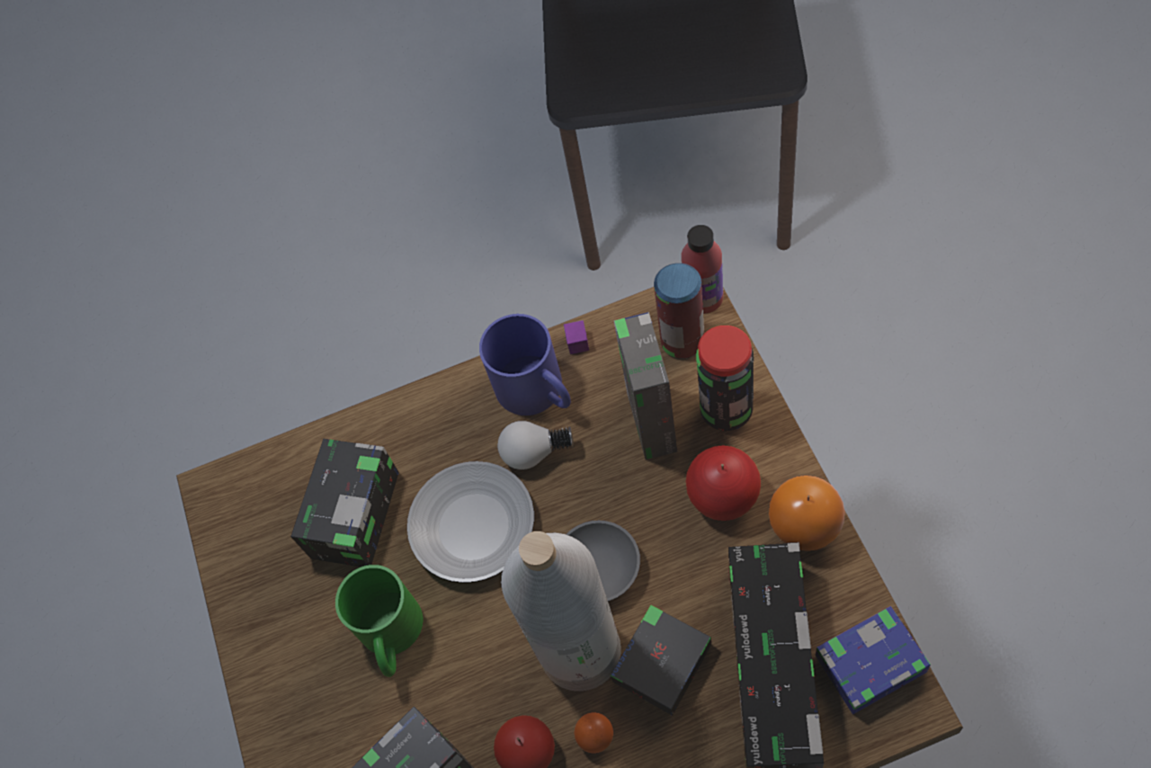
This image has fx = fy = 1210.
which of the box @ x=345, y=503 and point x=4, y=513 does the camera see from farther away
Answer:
point x=4, y=513
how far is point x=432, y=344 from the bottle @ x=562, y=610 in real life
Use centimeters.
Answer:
138
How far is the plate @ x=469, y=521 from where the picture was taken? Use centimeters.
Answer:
138
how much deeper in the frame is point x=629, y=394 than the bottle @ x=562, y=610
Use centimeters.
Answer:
32
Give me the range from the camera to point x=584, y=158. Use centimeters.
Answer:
256
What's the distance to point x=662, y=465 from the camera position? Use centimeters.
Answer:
139
